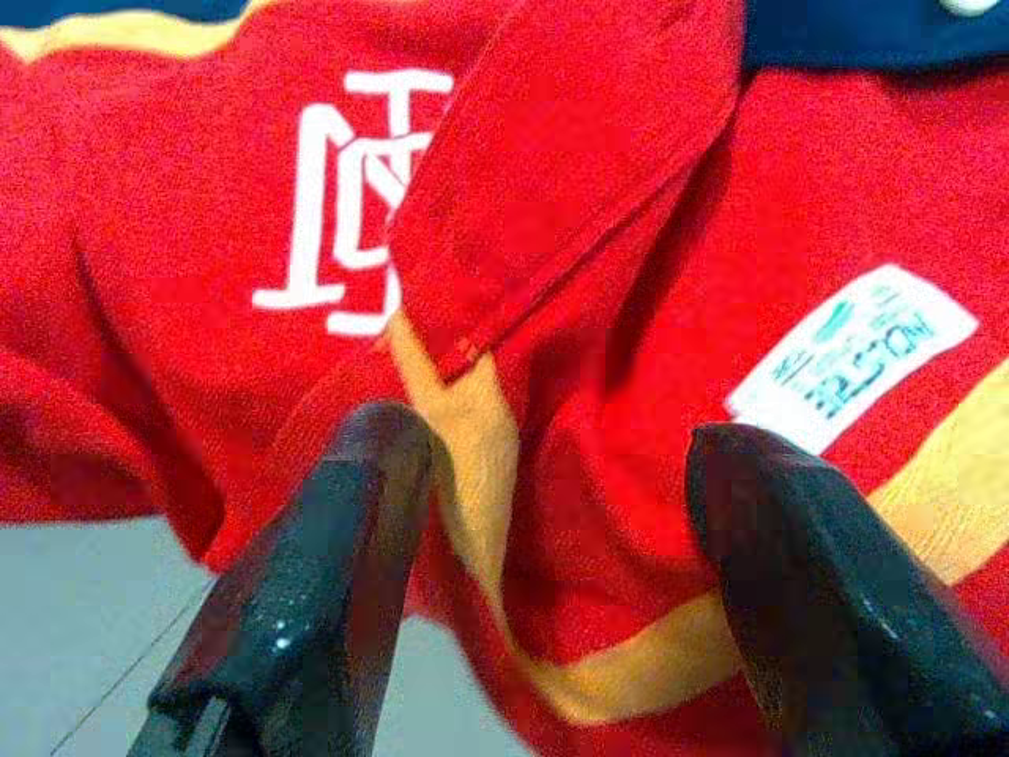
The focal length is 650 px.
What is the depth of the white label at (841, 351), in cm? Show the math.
True size ~ 1.9 cm
Opposite edges: (812, 314), (878, 398)
Size in the image = sqrt((878 - 812)**2 + (398 - 314)**2) = 107 px
Depth = focal length * true size / size in the image = 650 * 1.9 / 107 = 11.5 cm
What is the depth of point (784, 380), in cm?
11.4
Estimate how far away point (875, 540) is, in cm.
6.6
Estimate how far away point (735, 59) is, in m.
0.129
